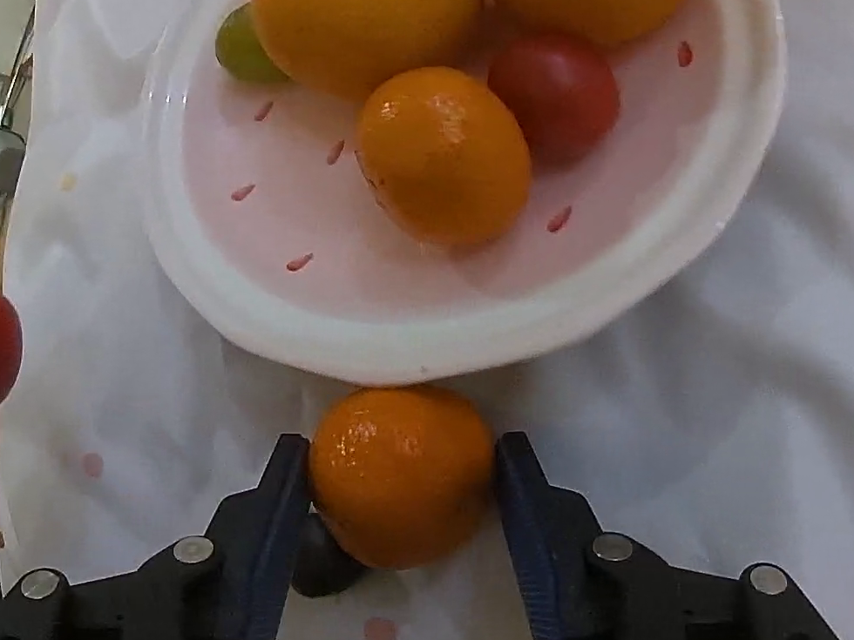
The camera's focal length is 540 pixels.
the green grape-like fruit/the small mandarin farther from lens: the green grape-like fruit
